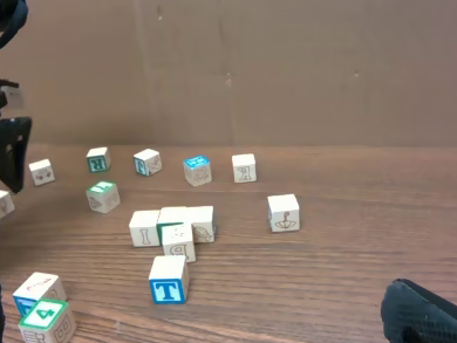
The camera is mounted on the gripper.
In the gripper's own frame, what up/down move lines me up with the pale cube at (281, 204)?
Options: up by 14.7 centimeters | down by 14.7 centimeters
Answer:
down by 14.7 centimeters
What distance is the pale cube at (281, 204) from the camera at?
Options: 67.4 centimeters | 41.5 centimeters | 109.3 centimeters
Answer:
41.5 centimeters
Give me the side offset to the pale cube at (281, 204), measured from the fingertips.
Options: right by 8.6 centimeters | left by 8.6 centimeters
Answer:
right by 8.6 centimeters
